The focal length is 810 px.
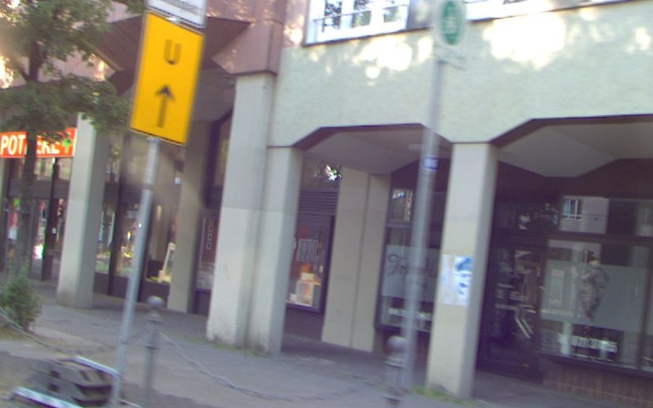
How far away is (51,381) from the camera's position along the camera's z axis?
6.54 m

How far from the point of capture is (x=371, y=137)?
1242cm

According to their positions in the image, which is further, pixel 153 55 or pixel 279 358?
pixel 279 358

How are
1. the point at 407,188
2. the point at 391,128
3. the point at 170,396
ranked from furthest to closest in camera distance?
the point at 407,188
the point at 391,128
the point at 170,396

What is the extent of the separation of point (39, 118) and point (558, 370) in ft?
26.7

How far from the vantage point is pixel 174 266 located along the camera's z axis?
721 inches

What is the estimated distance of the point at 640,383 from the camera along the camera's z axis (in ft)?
36.1

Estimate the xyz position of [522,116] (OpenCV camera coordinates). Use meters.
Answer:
(2.34, -1.00, 9.73)

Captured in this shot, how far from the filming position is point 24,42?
11109 mm

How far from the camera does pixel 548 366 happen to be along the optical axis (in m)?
12.0

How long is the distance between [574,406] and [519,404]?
2.92ft

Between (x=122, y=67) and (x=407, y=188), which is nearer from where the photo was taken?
(x=407, y=188)

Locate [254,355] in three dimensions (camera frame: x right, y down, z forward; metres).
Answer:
(-1.08, 2.19, 11.98)

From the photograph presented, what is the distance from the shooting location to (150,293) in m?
19.2

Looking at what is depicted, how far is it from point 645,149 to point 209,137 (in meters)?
10.2

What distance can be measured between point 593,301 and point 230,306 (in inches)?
216

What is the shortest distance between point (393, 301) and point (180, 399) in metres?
7.15

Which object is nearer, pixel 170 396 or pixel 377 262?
pixel 170 396

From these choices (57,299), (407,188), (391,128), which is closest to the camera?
(391,128)

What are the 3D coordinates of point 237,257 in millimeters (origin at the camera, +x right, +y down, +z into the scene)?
(-1413, 825, 12760)

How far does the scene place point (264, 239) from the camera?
12.6 metres

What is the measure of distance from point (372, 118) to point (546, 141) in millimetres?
2426

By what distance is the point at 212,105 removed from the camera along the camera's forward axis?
17557mm
